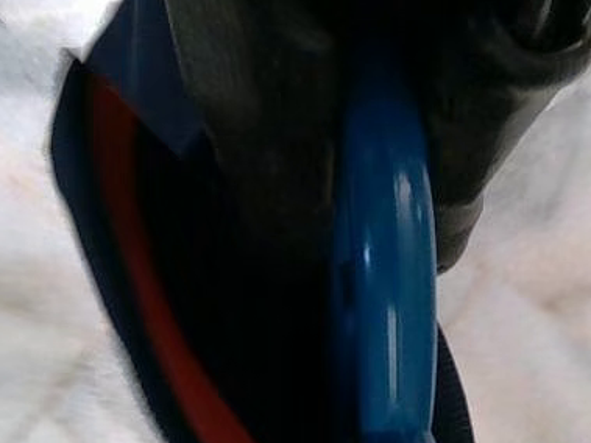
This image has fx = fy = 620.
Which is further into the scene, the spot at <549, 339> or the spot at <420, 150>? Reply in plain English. I think the spot at <549, 339>.
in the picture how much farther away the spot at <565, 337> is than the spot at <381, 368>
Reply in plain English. I'd say 60.6 cm.
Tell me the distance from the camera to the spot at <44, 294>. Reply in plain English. It's roughly 61.9 cm from the lens.
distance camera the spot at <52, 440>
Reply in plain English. About 61.6 cm.
